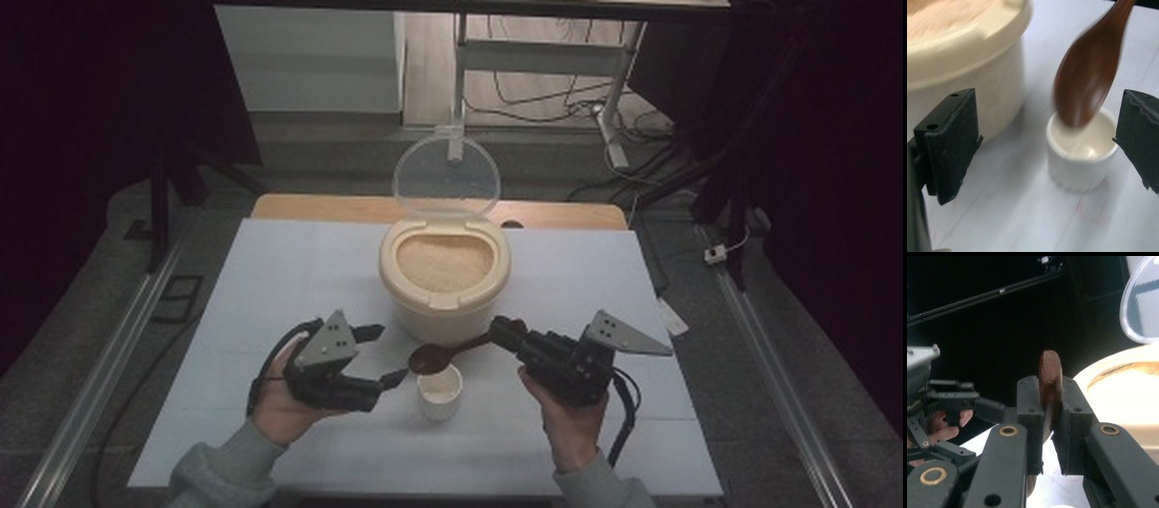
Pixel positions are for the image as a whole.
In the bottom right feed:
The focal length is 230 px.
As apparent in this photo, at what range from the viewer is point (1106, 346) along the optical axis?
60.41 inches

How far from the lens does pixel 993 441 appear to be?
0.066 m

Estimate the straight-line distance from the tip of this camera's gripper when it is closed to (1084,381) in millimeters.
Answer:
192

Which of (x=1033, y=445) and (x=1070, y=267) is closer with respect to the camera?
(x=1033, y=445)

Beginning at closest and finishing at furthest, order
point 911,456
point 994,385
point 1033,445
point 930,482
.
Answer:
point 930,482, point 1033,445, point 911,456, point 994,385

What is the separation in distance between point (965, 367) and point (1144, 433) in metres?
1.107

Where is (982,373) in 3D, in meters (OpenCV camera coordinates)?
(-0.280, -0.049, 1.242)

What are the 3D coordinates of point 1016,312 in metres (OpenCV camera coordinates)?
(-0.094, -0.400, 1.304)

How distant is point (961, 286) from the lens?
3.662 ft

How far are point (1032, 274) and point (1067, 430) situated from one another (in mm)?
1420

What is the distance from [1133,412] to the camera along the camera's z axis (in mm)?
187

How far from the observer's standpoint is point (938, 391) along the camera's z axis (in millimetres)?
273

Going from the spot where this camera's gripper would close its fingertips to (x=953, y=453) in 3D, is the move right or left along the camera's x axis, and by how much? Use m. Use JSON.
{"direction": "left", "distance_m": 0.084}

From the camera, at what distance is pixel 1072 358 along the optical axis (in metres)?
1.563

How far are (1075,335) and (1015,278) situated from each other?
540 millimetres

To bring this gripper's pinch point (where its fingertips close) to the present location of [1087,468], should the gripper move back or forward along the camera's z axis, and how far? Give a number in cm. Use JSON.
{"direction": "back", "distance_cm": 3.4}

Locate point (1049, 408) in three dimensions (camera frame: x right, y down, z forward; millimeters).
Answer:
(6, 10, 90)

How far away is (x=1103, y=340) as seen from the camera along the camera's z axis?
1.522 m

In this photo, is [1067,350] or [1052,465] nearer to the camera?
[1052,465]

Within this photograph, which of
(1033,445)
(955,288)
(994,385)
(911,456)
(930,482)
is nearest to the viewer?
(930,482)

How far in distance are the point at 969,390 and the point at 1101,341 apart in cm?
138.7

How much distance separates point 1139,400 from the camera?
228 millimetres

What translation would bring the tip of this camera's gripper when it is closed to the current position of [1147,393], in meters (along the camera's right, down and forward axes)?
(0.116, 0.004, 0.133)

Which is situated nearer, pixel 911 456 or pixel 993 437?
pixel 993 437

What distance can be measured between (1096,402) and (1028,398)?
161 mm

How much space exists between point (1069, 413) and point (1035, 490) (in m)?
0.316

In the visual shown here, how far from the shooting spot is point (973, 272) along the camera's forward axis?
1.143 m
